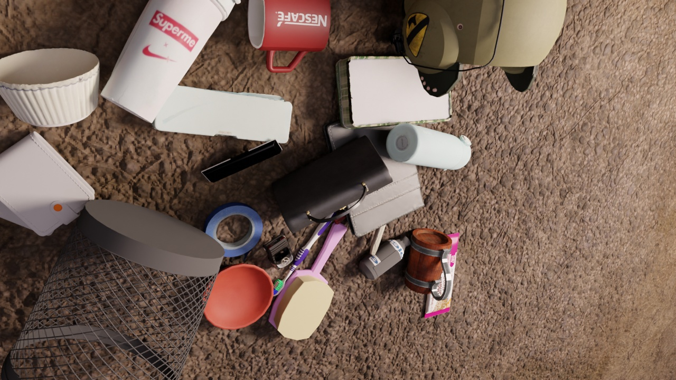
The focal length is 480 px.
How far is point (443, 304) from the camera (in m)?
1.043
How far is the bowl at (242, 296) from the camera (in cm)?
82.0
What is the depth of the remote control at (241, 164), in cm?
73.7
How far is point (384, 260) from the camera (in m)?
0.915
